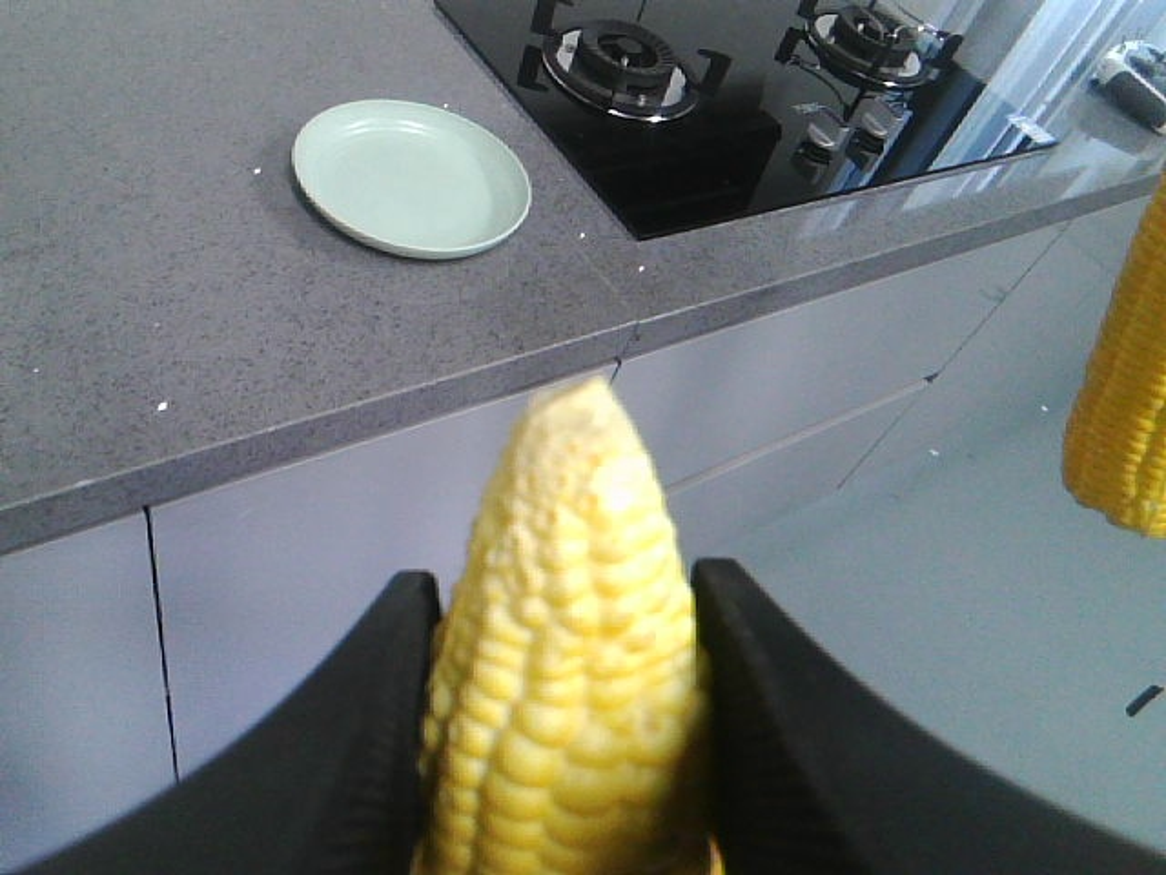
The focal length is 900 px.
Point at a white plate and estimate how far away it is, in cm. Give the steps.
Position in the image: (410, 177)
Edges: (295, 140), (523, 216)
Span in the image = √((523 − 295)² + (216 − 140)²) = 240 px
Physical span ≈ 19.4 cm
Depth = focal length × physical span ÷ span in the image = 900 × 19.4 ÷ 240 = 72.8 cm
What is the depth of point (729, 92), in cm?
103.3
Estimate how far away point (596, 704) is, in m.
0.099
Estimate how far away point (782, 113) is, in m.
1.029
